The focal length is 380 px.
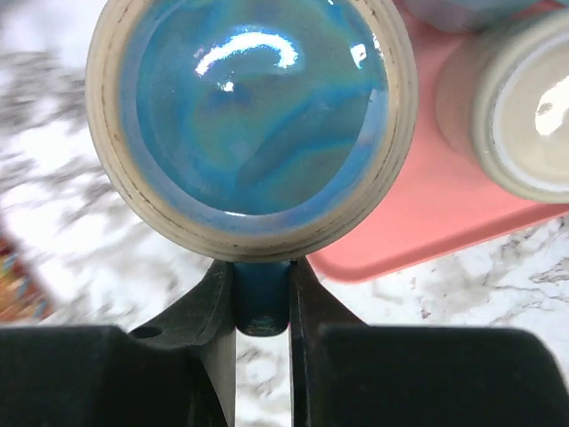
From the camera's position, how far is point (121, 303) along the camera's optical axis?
1.215 ft

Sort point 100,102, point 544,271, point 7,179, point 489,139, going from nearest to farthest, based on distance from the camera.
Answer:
point 100,102 < point 489,139 < point 544,271 < point 7,179

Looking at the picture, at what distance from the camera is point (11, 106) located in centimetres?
31.6

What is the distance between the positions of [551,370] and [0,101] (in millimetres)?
400

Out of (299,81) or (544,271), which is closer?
(299,81)

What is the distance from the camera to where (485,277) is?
0.286 metres

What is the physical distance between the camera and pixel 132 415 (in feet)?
0.099

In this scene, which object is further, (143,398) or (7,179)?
(7,179)

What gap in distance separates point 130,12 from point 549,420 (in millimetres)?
105

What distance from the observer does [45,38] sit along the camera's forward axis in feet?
0.944

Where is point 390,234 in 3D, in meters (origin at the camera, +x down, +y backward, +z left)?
(0.016, -0.286, -0.079)

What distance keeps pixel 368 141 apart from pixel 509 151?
0.354 feet

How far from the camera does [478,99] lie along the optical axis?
0.168m

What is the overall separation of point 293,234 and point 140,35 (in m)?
0.061

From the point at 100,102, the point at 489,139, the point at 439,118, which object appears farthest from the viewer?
the point at 439,118

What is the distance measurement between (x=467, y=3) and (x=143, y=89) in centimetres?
14.0

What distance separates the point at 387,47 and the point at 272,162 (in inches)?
1.64

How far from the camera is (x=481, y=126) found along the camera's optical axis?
17.0 cm

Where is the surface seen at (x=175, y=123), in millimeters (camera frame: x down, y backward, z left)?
(-23, -96, 27)

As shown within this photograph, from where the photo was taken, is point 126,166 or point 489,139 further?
point 489,139

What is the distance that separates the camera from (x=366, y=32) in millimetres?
96

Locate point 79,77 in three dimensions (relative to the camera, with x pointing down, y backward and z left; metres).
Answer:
(-0.106, -0.293, 0.160)

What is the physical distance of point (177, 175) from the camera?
0.099 meters
